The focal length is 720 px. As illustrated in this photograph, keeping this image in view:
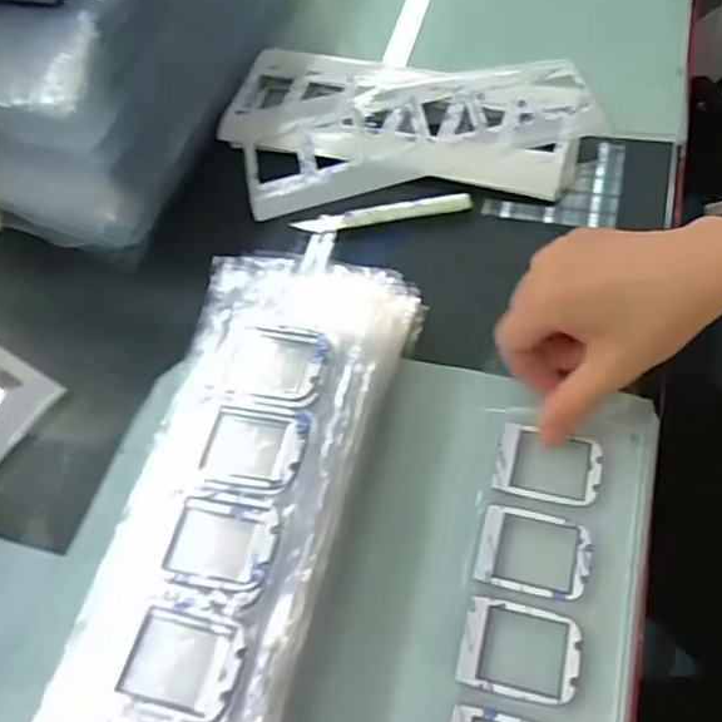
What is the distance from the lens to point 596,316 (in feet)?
1.06

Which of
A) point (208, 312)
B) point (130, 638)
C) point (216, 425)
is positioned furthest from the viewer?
point (208, 312)

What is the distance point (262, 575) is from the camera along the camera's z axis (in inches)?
12.05

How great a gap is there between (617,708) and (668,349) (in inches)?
6.05

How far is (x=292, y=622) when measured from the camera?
30.2cm

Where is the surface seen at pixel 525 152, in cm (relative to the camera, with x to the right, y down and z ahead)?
(10.4, -13.1, 42.7)

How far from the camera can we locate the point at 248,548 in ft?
1.02

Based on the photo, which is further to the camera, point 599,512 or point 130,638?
point 599,512

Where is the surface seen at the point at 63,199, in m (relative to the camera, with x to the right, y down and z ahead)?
(-0.166, -0.096, 0.435)

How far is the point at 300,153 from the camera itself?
469mm

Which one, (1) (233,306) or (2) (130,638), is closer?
(2) (130,638)

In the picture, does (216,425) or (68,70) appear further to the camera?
(68,70)

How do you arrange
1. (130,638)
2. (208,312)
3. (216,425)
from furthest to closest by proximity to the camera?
(208,312) → (216,425) → (130,638)

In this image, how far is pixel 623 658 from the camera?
320 millimetres

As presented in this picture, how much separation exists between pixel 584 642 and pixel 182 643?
0.17 meters

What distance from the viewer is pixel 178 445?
0.34 m

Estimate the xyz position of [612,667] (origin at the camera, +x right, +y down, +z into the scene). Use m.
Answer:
(0.111, 0.130, 0.318)

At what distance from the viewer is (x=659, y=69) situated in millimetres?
737

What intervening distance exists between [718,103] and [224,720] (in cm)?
80.4

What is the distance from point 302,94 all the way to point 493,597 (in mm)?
342

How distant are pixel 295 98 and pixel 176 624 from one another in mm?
336

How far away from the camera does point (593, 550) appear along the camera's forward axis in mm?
337

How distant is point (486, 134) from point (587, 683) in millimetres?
307
